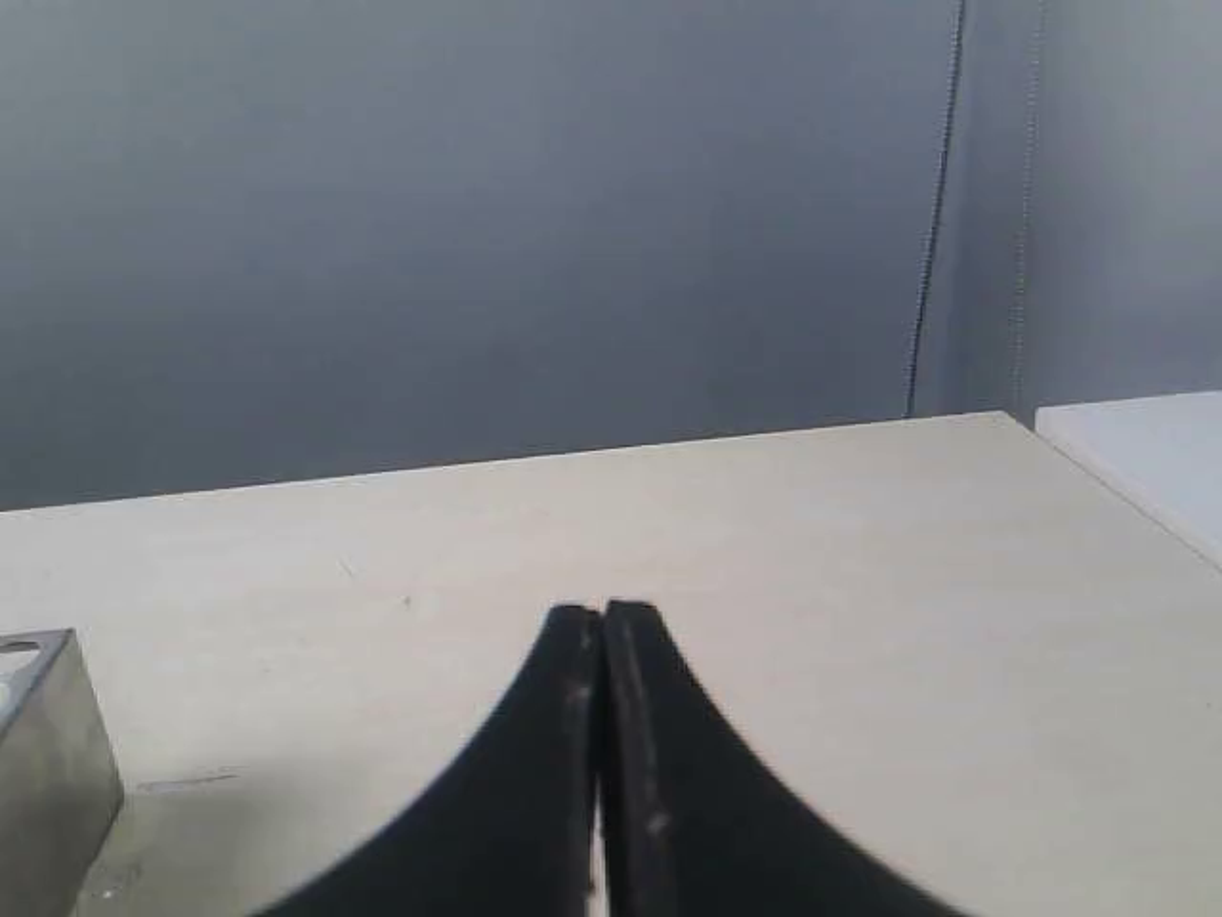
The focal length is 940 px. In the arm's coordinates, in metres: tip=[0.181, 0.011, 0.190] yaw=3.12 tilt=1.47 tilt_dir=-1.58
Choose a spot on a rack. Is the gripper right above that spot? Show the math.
Rack: pixel (48, 767)
Where the gripper would land: below the picture
Offset right in the picture ~ -0.217 m
Offset up in the picture ~ 0.162 m
Picture right, in the arm's axes = (cos(yaw), sin(yaw)) = (cos(3.12), sin(3.12)) = (-1.000, 0.022)
Picture up, in the arm's axes = (-sin(yaw), cos(yaw)) = (-0.022, -1.000)
Move = offset right * picture right + offset up * picture up = -0.217 * (-1.000, 0.022) + 0.162 * (-0.022, -1.000) = (0.213, -0.167) m
Goal = tip + move = (0.181, 0.011) + (0.213, -0.167) = (0.394, -0.156) m
Distance to move = sqrt(0.213**2 + (-0.167)**2) = 0.271 m
Lined up (within 0.02 m)? 0.271 >= 0.02, so no
